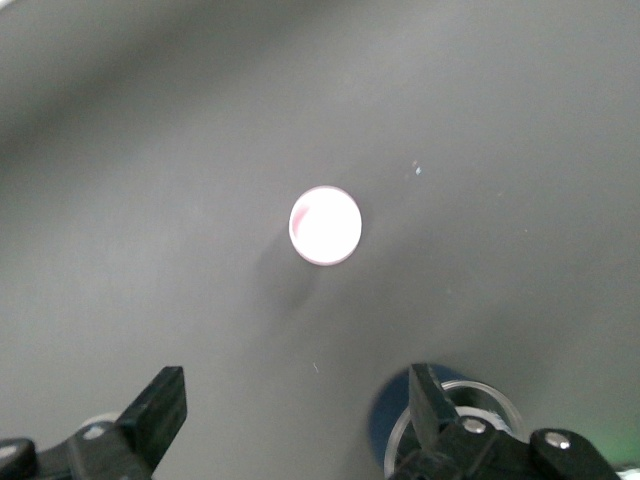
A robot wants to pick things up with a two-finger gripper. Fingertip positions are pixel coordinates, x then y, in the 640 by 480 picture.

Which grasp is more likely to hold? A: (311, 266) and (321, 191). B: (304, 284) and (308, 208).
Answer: A

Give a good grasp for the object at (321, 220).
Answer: [[322, 268], [333, 192]]

